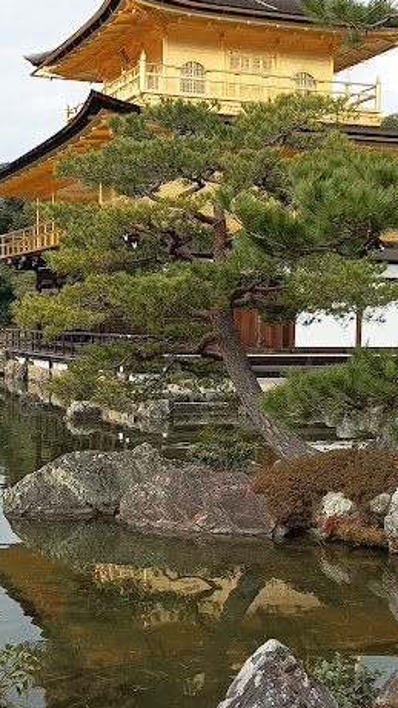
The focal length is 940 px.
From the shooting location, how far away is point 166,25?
67.2 feet

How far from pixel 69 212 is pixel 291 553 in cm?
454

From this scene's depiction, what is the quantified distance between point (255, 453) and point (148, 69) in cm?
1095

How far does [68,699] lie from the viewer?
17.9 feet

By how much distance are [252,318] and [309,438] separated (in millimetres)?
5434

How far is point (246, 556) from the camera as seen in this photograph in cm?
896

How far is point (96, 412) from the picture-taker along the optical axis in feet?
58.9

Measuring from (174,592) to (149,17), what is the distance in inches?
605

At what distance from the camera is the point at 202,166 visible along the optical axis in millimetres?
9853

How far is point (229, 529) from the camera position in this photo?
31.7 feet

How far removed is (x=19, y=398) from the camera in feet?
71.4

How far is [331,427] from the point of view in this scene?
1594 cm

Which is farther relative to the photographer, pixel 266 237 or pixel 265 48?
pixel 265 48

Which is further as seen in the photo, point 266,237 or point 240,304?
point 240,304

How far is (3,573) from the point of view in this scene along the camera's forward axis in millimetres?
8120

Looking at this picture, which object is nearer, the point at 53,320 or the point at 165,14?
the point at 53,320

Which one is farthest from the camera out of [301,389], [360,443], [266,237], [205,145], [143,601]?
[360,443]

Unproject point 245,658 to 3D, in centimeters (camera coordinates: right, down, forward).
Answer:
(31, 206, 628)

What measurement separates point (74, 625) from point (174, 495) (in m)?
3.22

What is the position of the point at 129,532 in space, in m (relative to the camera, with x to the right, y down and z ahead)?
(-0.72, 1.86, 9.71)

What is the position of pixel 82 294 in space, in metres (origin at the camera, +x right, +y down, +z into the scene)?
(-1.32, -0.67, 10.64)

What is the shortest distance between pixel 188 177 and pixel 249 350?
29.6ft

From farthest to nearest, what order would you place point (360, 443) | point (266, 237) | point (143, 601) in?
1. point (360, 443)
2. point (143, 601)
3. point (266, 237)
